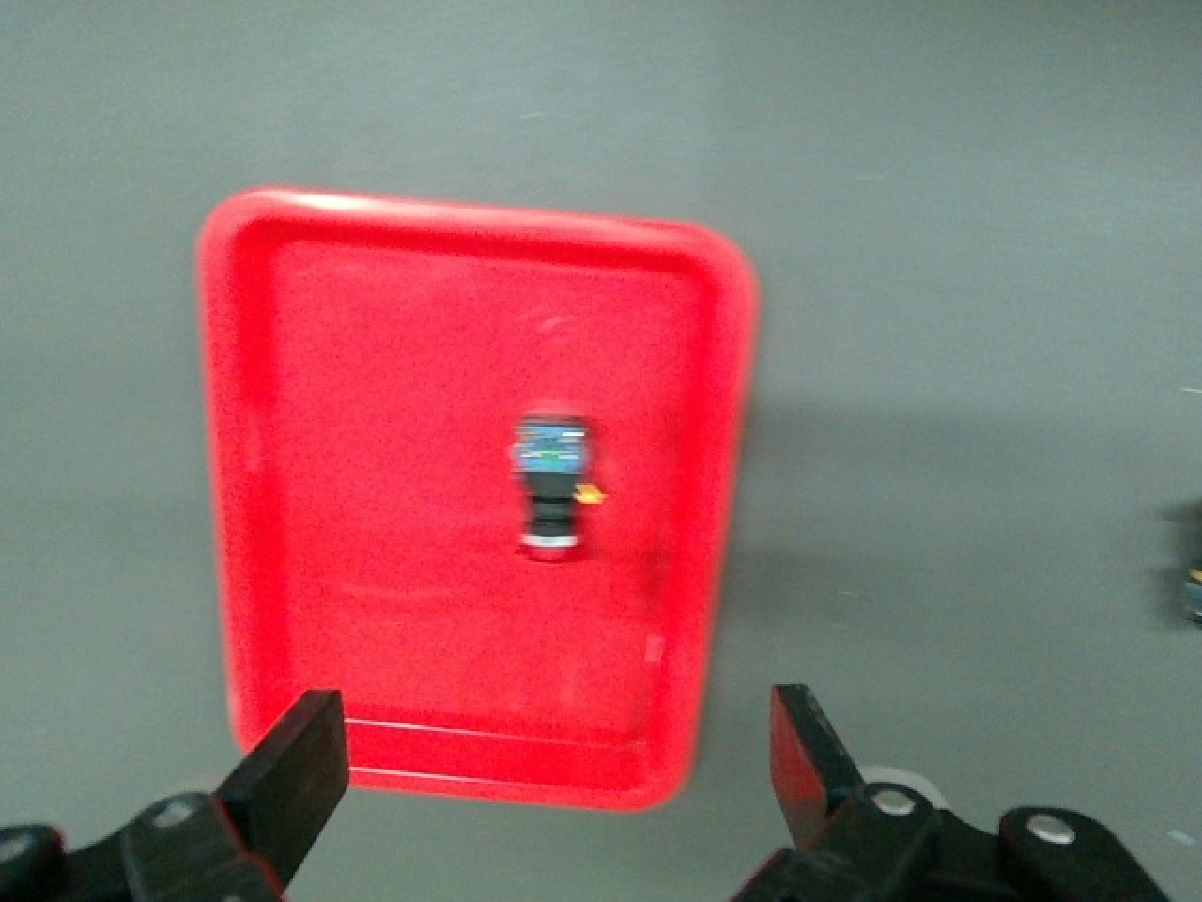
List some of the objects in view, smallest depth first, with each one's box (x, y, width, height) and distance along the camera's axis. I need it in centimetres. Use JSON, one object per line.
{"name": "small black electronic component", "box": [513, 417, 86, 141], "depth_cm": 36.8}
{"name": "red plastic tray", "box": [199, 188, 556, 622], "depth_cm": 38.4}

